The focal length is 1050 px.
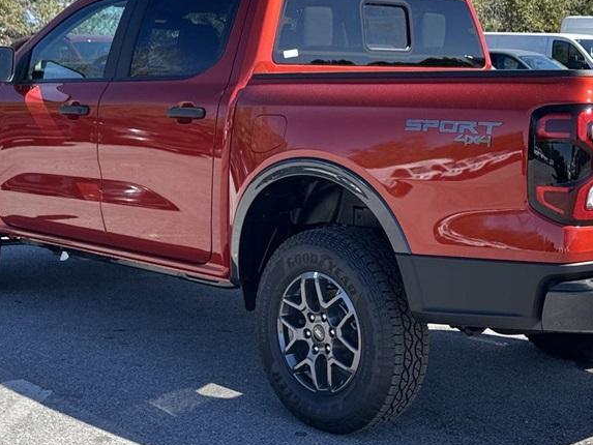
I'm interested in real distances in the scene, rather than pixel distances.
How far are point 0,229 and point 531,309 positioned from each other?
3574 millimetres

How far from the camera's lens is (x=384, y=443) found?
413 centimetres

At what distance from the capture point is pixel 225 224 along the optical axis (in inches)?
182

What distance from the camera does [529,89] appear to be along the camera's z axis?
3.45m

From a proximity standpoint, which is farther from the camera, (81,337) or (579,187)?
(81,337)

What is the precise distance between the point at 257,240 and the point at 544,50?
48.2 feet

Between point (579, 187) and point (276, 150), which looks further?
point (276, 150)

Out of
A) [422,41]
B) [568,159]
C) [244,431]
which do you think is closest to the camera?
[568,159]

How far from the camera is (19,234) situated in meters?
6.01

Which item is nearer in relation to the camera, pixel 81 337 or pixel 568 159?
pixel 568 159

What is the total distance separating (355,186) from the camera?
398 cm

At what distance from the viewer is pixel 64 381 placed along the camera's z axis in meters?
4.88

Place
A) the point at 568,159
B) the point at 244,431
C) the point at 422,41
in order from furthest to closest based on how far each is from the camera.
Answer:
the point at 422,41, the point at 244,431, the point at 568,159

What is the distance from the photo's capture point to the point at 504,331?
3.82m

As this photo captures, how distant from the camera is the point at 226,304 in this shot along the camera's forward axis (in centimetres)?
636

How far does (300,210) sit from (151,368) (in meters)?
1.16

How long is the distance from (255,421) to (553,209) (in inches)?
64.1

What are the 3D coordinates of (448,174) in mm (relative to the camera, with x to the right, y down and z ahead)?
(536, -170, 3681)

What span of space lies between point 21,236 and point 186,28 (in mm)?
1746

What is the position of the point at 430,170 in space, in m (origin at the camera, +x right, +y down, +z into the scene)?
(0.48, -0.19, 3.73)

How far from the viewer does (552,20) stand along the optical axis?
31.3m

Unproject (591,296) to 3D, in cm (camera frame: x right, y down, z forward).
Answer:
(98, 24, 344)

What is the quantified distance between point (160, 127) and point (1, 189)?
1.57m
